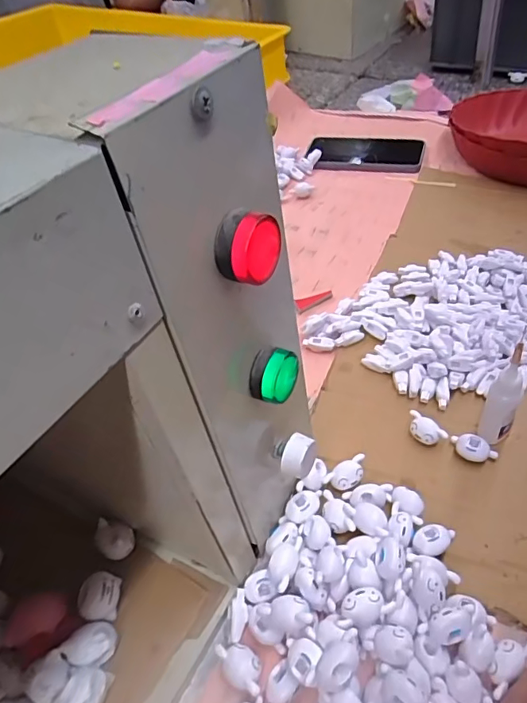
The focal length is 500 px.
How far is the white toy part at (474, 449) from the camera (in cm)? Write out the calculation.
Opposite edges: (455, 452), (497, 452)
Real span: about 3.1 cm
Span in the image = 497 - 455 = 42 px
Distance from the camera = focal length * real span / span in the image = 500 * 3.1 / 42 = 36.9 cm
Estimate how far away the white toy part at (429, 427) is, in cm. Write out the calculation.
Opposite edges: (409, 414), (448, 436)
Real span: about 3.4 cm
Span in the image = sqrt((448 - 409)^2 + (436 - 414)^2) = 45 px
Distance from the camera = focal length * real span / span in the image = 500 * 3.4 / 45 = 37.8 cm
